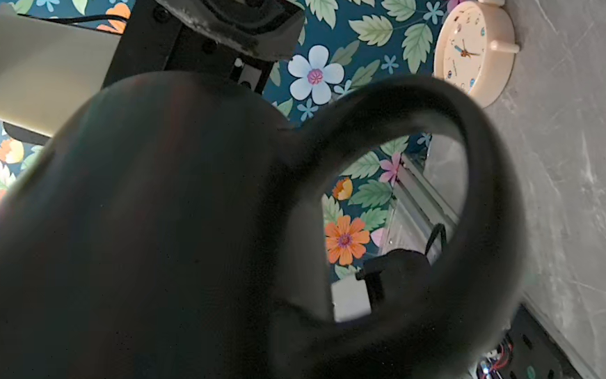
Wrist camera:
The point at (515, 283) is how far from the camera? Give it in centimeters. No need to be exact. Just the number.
7
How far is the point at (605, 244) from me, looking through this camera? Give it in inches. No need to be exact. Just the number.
16
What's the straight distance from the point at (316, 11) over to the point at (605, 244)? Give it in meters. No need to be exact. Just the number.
0.47
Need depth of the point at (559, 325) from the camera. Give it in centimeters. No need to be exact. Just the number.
45
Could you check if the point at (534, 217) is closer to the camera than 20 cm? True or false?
False.
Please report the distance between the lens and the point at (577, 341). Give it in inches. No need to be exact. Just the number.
17
